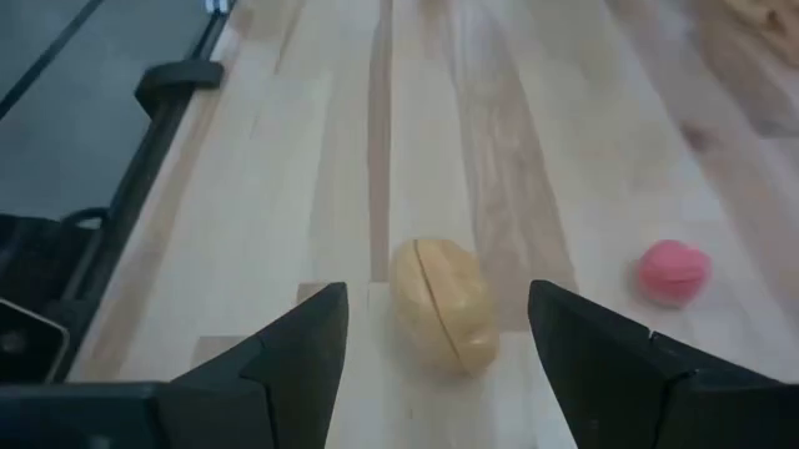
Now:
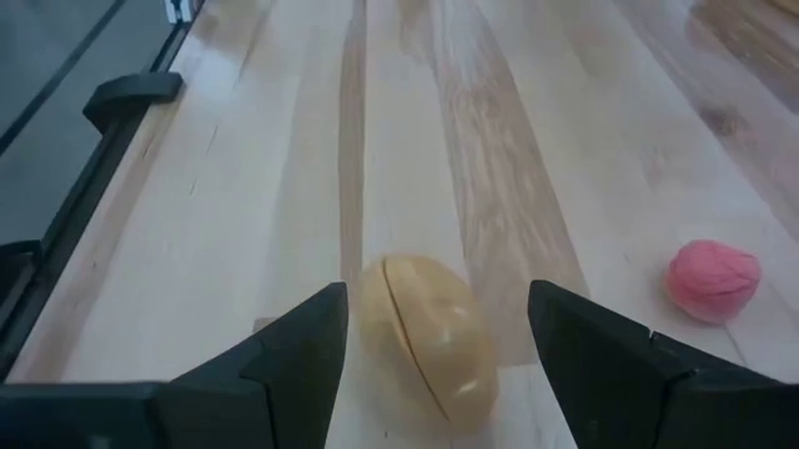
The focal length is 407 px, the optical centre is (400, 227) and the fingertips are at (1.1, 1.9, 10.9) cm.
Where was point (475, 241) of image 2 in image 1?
[483, 229]
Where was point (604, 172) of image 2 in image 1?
[595, 178]
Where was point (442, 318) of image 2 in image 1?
[461, 288]
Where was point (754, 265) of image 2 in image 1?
[707, 262]
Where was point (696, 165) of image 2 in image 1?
[670, 175]
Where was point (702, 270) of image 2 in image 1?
[666, 265]
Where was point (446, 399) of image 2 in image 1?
[461, 349]
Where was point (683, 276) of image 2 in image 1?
[652, 269]
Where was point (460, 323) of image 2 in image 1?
[473, 294]
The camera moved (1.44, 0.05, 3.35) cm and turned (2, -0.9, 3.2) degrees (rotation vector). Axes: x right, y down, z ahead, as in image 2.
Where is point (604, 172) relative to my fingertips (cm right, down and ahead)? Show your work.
Match in image 1: (595, 178)
Lens distortion: small
With the camera's turn undone = (595, 178) rotated by (-2, 0.9, -3.2) degrees = (599, 181)
Shift in y = 181 − 172 = 9 px, too small to triangulate
Estimated depth ≈ 19.5 cm
Right of the camera = (x − centre x) × depth ÷ focal length = (604 − 400) × 19.5 ÷ 407 = 9.8 cm
Down from the camera = (y − centre y) × depth ÷ focal length = (172 − 227) × 19.5 ÷ 407 = -2.6 cm
From the fingertips = (right, down, depth) − fingertips = (9.8, -2.6, 19.5) − (1.1, 1.9, 10.9) = (8.7, -4.5, 8.6) cm
Is that point where the fingertips would close? no
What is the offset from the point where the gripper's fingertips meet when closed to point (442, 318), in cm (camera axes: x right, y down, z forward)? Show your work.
Match in image 1: (461, 288)
Lens distortion: small
With the camera's turn undone = (461, 288) rotated by (-2, 0.9, -3.2) degrees = (472, 299)
Shift in x = 472 − 442 = 30 px
Pixels from centre = 472 − 400 = 72 px
Depth = (focal length × move right − pixels from centre × move ahead) ÷ shift = (407 × 1.44 − 72 × 3.35) ÷ 30 = (586.08 − 241.2) ÷ 30 = 344.88 ÷ 30 = 11.5 cm
Right of the camera = (x − centre x) × depth ÷ focal length = (442 − 400) × 11.5 ÷ 407 = 1.2 cm
Down from the camera = (y − centre y) × depth ÷ focal length = (318 − 227) × 11.5 ÷ 407 = 2.6 cm
From the fingertips = (right, down, depth) − fingertips = (1.2, 2.6, 11.5) − (1.1, 1.9, 10.9) = (0.1, 0.7, 0.6) cm
Is that point where the fingertips would close? yes
